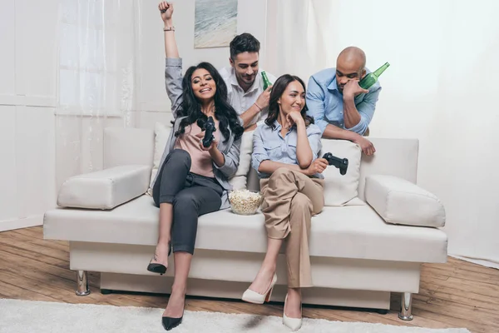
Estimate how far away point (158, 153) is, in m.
2.307
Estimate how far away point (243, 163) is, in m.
2.221
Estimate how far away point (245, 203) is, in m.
1.904
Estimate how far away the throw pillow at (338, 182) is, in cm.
220.5
